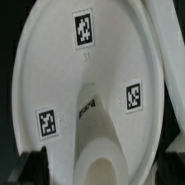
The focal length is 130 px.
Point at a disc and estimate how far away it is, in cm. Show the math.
Position in the image: (107, 58)
Edge pixels: (11, 92), (163, 92)
Size in the image = 163 − 11 = 152 px
True size ≈ 19.5 cm
Distance = focal length × true size ÷ size in the image = 130 × 19.5 ÷ 152 = 16.7 cm
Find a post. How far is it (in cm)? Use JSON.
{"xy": [99, 157], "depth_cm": 9.2}
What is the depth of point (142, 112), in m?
0.192
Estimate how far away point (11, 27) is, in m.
0.162
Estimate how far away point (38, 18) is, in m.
0.154
